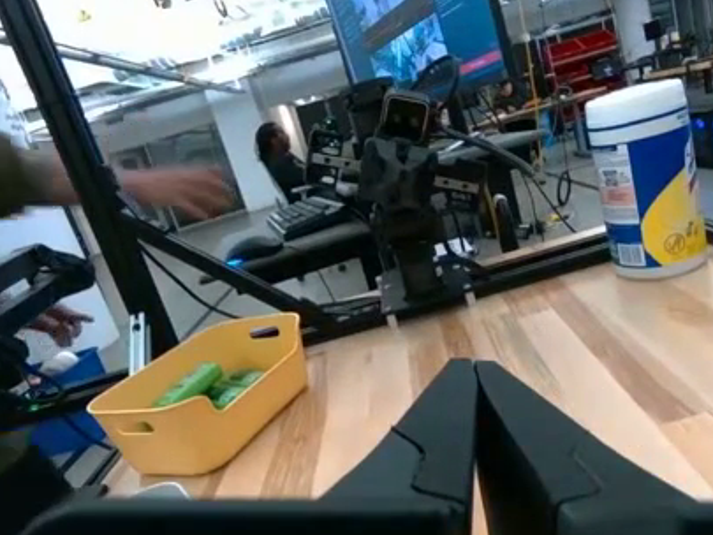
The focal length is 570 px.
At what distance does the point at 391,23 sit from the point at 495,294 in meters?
0.81

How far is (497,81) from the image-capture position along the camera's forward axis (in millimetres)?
1043

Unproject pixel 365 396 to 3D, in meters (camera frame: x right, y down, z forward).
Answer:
(0.010, 0.131, 0.578)

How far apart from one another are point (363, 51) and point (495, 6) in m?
0.51

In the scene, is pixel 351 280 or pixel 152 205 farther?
pixel 351 280

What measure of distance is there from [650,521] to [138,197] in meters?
0.79

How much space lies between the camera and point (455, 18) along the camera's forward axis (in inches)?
42.81

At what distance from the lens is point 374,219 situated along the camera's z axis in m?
0.74

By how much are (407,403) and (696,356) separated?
25.8 centimetres

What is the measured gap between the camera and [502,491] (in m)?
0.08

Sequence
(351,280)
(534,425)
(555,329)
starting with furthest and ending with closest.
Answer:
(351,280)
(555,329)
(534,425)

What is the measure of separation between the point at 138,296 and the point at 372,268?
0.54 m

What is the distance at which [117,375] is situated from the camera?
0.85m

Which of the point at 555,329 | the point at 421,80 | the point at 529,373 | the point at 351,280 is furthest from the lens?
the point at 351,280

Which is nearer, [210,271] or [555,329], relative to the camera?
[555,329]

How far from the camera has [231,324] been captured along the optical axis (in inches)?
27.35

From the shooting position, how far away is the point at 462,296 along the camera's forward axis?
0.74m

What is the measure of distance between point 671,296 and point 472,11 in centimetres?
69.5

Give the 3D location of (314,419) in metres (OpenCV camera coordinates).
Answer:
(-0.040, 0.150, 0.567)

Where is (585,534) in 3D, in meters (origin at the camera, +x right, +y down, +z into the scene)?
(0.021, 0.024, 0.049)

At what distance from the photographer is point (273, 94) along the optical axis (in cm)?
553.6

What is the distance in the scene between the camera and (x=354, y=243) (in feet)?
3.87

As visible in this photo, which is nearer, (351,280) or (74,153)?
(74,153)
